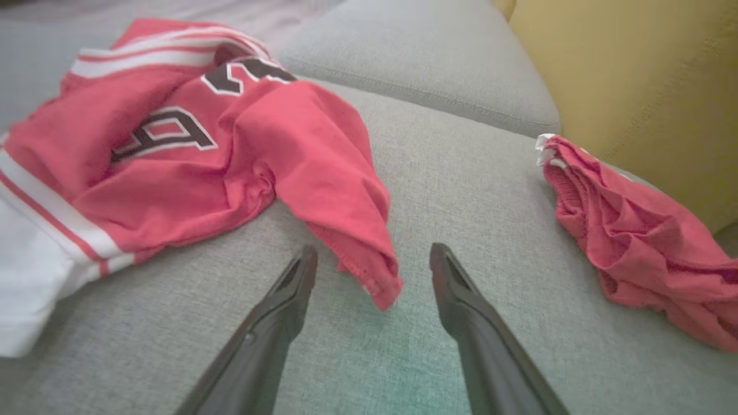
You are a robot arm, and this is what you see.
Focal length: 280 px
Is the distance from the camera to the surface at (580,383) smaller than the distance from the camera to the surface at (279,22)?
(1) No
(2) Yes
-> (2)
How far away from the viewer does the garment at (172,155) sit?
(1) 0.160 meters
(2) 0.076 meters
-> (1)
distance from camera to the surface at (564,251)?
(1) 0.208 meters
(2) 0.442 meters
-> (1)
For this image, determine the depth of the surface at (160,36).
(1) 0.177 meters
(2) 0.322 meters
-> (1)
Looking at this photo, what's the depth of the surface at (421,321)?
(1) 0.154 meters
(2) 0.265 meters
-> (1)
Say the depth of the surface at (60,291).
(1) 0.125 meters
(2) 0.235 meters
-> (1)
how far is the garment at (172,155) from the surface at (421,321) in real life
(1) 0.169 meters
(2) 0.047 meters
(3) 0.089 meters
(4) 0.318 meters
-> (1)
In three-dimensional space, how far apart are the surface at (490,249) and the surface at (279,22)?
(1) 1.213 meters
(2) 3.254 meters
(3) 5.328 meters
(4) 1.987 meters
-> (4)
